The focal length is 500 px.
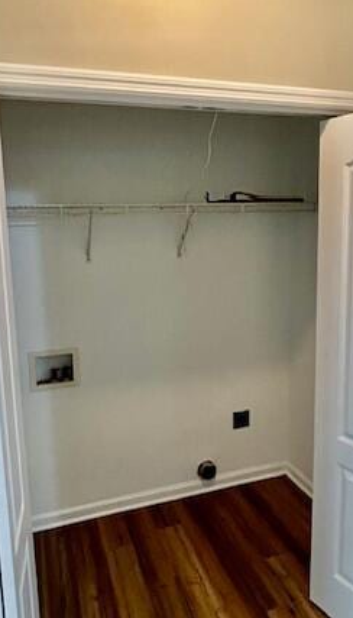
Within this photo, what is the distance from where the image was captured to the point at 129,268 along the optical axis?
2.69 metres

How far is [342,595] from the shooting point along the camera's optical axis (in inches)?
78.4

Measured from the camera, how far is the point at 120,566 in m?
2.44

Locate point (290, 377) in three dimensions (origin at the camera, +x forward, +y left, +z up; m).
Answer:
(3.15, -0.72, -0.43)

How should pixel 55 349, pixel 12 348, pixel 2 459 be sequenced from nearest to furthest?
pixel 2 459 < pixel 12 348 < pixel 55 349

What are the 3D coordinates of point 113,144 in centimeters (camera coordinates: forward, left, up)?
(256, 32, 84)

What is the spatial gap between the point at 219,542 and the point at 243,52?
227cm

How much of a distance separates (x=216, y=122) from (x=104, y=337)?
4.31 feet

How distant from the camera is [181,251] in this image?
278cm

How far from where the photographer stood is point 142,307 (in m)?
2.75

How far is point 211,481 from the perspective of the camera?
121 inches

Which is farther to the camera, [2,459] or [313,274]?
[313,274]

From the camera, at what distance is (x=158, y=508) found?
291 cm

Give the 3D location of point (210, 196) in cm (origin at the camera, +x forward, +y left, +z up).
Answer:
(279, -19, 63)

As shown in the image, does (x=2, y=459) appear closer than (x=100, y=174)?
Yes

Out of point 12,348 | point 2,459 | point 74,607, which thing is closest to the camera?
point 2,459

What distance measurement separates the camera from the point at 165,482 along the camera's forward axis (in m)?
2.98

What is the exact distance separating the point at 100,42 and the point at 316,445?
5.55 ft

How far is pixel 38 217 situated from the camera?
2.48 metres

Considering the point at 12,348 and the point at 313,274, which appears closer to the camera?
the point at 12,348

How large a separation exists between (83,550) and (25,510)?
3.78 ft

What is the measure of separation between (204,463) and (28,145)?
2029mm

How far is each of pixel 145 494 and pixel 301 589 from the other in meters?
1.05
